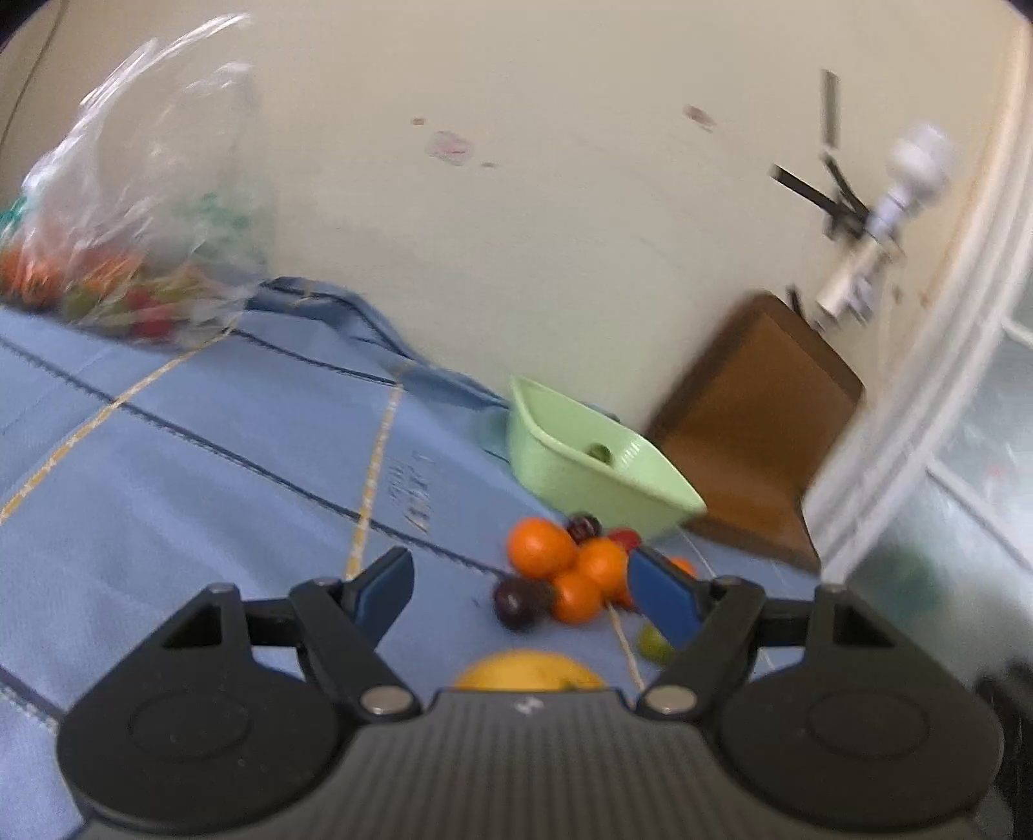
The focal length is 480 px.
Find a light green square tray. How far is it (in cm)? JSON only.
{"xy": [640, 491], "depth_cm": 36.0}
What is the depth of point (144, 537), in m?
0.148
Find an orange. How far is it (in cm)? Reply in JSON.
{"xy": [540, 549], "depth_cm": 26.8}
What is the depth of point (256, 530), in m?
0.191
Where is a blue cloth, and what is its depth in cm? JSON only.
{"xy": [231, 470], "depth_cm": 21.1}
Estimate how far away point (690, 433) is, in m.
0.584
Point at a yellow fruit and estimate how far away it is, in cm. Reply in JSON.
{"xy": [511, 669], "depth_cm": 14.9}
